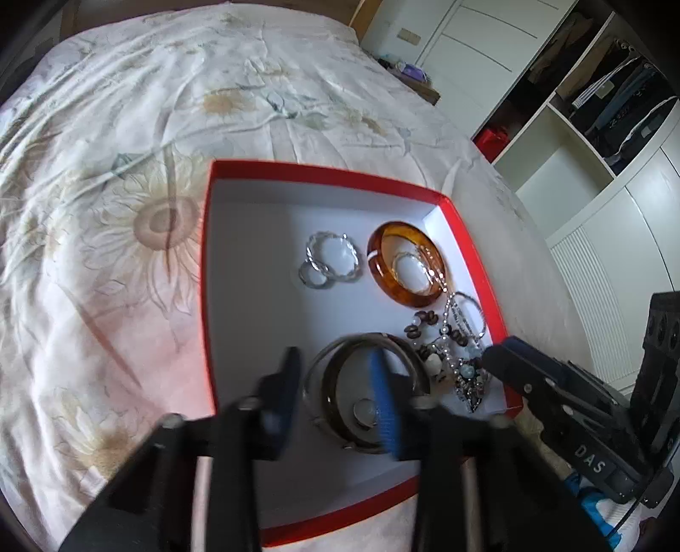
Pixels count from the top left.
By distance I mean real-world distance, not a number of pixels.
Straight-line distance, the spot at (x=282, y=119) to the spot at (x=273, y=473): 326 mm.
By my estimate, the spot at (x=273, y=473) is 109 mm from the camera.
The spot at (x=465, y=278) lies at a distance from the spot at (x=405, y=304) of about 69 mm.
The z-distance from the camera to the spot at (x=145, y=217) is 146 mm.
Along the viewing axis, the spot at (x=417, y=119) lies beyond the spot at (x=312, y=505) by 301 mm.
The depth of the spot at (x=282, y=119) is 253 mm.
